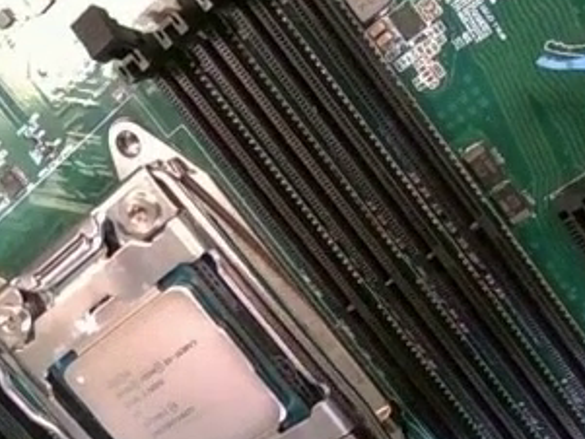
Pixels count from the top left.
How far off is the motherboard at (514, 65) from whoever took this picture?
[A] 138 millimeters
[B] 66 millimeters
A
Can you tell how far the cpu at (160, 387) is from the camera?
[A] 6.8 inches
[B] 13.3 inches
A
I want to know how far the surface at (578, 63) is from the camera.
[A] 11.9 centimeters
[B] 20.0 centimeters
A
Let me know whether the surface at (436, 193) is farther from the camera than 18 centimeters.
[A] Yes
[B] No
B
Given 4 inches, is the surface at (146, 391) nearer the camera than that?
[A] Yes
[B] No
B
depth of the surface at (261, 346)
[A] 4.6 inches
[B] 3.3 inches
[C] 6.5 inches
C
